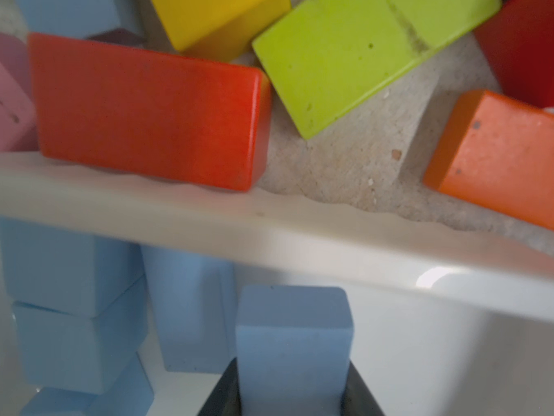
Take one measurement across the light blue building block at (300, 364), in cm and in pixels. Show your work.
True size ≈ 2.8 cm
Opposite edges: (237, 364), (349, 364)
Size in pixels = 349 - 237 = 112 px
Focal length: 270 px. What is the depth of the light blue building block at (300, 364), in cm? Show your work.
Distance from the camera = focal length · true size / size in pixels = 270 · 2.8 / 112 = 6.8 cm
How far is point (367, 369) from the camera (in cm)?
11.9
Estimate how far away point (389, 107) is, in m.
0.089
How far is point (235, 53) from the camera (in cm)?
8.2
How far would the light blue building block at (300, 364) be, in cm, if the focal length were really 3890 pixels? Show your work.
Distance from the camera = focal length · true size / size in pixels = 3890 · 2.8 / 112 = 97.2 cm
